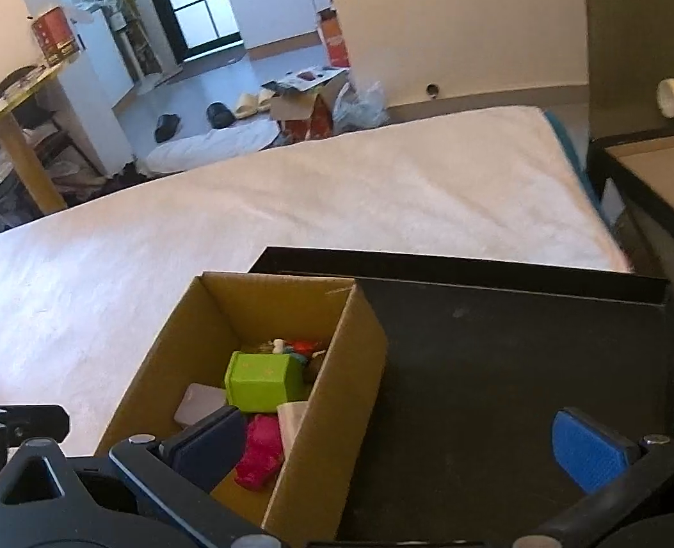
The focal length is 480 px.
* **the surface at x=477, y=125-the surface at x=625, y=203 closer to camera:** the surface at x=625, y=203
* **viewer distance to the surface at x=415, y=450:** 0.337 meters
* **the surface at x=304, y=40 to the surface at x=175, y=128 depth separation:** 0.399 meters
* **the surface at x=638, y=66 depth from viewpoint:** 0.584 meters
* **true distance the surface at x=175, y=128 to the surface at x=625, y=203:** 2.154 meters
